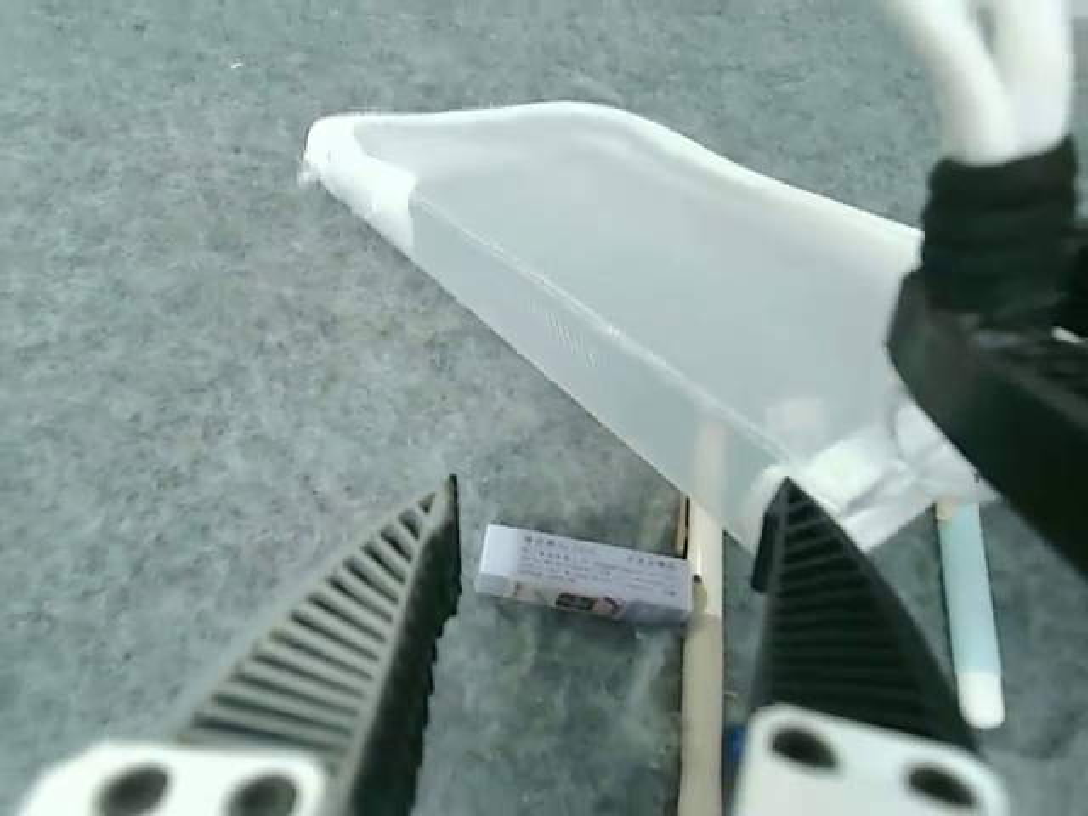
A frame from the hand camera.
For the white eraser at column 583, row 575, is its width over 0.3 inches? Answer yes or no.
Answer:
Yes
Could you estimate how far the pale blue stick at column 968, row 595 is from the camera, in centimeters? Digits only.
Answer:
22.1
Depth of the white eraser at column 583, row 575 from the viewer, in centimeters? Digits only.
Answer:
20.4
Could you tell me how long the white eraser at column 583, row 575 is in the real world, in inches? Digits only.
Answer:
2.3
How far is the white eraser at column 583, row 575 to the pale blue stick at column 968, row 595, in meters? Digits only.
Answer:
0.113
